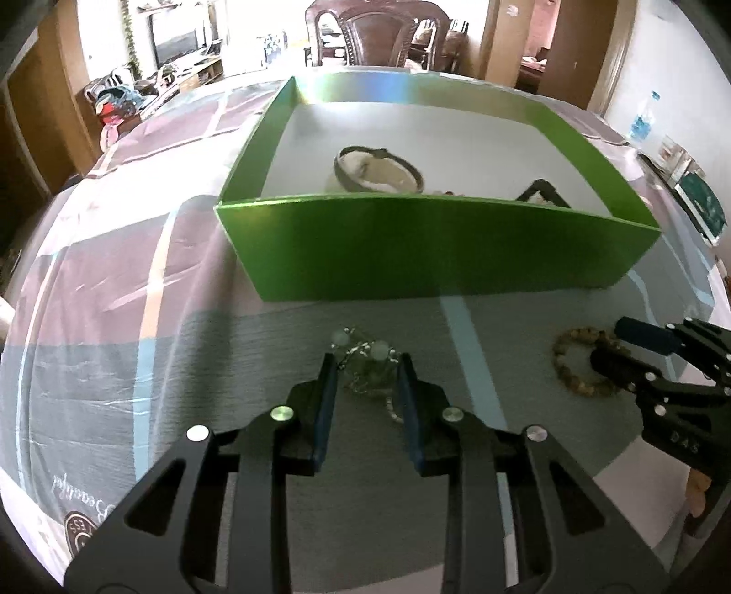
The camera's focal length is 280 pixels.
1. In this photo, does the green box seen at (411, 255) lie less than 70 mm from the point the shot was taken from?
no
